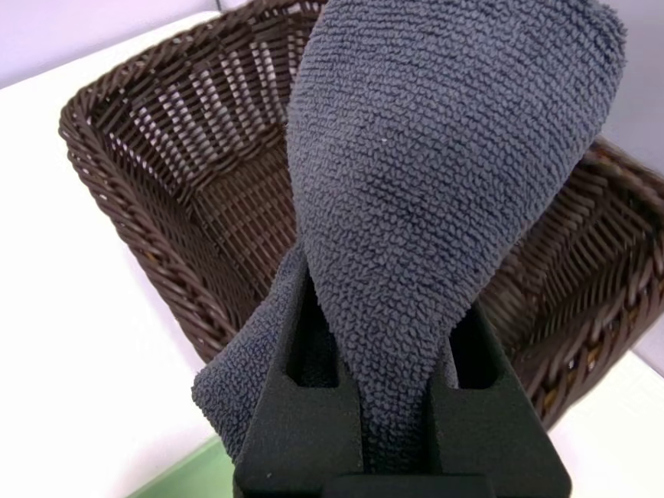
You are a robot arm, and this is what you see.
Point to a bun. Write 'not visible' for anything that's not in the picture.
not visible

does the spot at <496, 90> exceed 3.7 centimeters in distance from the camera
Yes.

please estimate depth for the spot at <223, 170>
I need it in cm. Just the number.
36.1

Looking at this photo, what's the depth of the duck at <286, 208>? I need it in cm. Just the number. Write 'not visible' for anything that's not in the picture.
not visible

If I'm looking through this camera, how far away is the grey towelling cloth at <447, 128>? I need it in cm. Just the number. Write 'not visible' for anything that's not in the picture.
7.3

